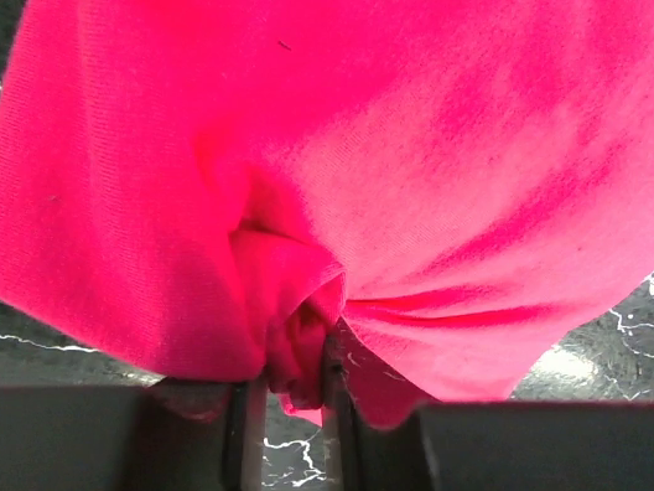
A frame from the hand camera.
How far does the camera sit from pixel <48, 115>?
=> That's 9.2 centimeters.
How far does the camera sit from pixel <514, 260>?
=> That's 13.3 centimeters.
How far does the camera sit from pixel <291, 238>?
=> That's 11.1 centimeters.
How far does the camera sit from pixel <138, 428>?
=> That's 3.7 centimeters.
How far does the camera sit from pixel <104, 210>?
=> That's 9.0 centimeters.
